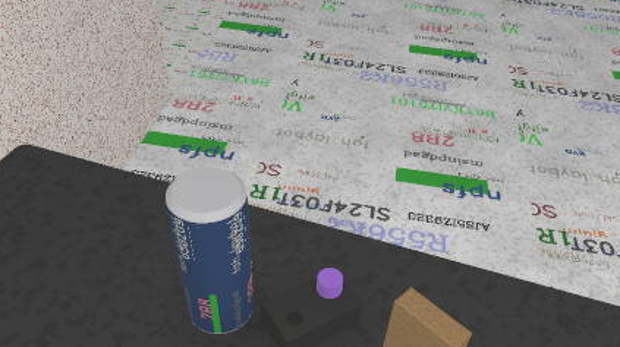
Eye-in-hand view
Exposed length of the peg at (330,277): 0.5 inches
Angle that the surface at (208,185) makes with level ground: 0 degrees
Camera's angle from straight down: 50 degrees
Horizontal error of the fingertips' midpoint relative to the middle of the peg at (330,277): 9.1 inches
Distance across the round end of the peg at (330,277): 0.8 inches
